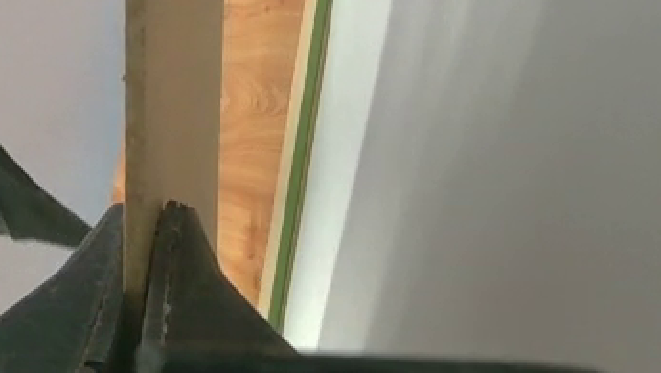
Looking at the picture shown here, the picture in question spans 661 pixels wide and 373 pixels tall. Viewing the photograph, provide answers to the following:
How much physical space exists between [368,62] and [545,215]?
0.531 feet

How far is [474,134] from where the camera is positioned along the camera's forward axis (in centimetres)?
40.6

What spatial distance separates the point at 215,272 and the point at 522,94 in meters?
0.30

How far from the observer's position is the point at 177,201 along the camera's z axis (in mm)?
128

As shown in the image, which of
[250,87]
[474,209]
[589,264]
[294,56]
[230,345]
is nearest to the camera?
[230,345]

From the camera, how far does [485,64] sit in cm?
41.1

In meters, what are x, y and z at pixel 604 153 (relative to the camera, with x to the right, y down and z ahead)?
(0.105, -0.014, 0.347)

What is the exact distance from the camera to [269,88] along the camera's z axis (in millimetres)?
597

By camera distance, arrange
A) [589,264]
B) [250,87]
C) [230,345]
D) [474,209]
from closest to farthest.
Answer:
[230,345] < [589,264] < [474,209] < [250,87]

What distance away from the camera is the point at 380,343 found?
44.1 cm

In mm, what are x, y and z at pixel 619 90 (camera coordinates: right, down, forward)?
(111, -39, 348)

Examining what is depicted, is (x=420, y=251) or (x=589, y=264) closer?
(x=589, y=264)

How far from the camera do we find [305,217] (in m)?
0.52

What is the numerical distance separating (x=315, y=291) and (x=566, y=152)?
19.0 centimetres

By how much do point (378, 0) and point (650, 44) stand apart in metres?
0.18

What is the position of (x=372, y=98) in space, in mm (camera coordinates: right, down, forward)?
(22, -51, 478)

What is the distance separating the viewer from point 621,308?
1.085 feet

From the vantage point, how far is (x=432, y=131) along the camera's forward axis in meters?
0.43

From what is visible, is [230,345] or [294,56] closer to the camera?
[230,345]

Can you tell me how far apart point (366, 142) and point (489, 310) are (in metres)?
0.13

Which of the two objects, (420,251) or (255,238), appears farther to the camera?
(255,238)

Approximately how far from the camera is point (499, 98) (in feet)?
1.31

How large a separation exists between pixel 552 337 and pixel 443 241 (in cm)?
7.6
